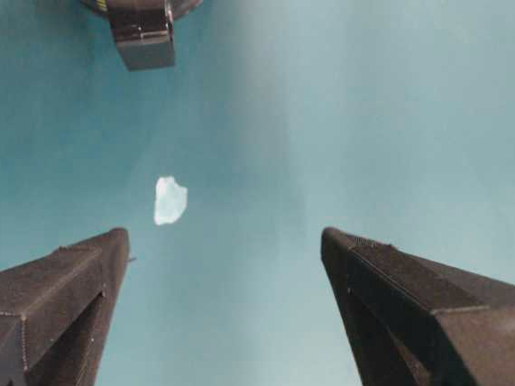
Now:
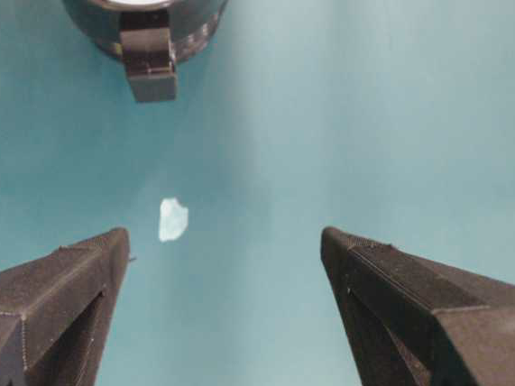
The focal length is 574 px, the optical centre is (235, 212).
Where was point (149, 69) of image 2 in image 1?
[141, 34]
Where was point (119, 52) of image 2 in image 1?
[104, 8]
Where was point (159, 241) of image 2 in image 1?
[155, 224]
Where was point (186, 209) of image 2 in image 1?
[185, 189]
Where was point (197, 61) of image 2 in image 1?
[196, 20]
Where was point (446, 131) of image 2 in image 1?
[476, 101]
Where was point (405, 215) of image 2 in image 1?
[429, 196]
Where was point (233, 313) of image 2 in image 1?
[237, 304]
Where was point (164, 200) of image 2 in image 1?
[160, 178]
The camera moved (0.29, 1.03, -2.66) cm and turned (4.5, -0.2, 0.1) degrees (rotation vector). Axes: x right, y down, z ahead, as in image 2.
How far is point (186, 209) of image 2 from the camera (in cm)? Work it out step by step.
Match in image 1: (185, 189)
Lens distortion: small
Without the rotation = (185, 189) rotated by (-4.5, 0.2, -0.1) degrees = (187, 234)
Disparity in y = 234 - 209 = 25 px
Pixels from centre = 234 - 212 = 22 px
Depth = (focal length * move down - pixels from centre * move ahead) / disparity = (574 * 1.03 - 22 * (-2.66)) / 25 = (591.22 - (-58.52)) / 25 = 649.74 / 25 = 26.0 cm
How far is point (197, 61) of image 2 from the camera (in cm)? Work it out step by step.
Match in image 1: (196, 20)
Lens distortion: small
Without the rotation = (196, 20) rotated by (-4.5, 0.2, -0.1) degrees = (199, 69)
Disparity in y = 69 - 61 = 8 px, too small to triangulate
Depth ≈ 26.0 cm
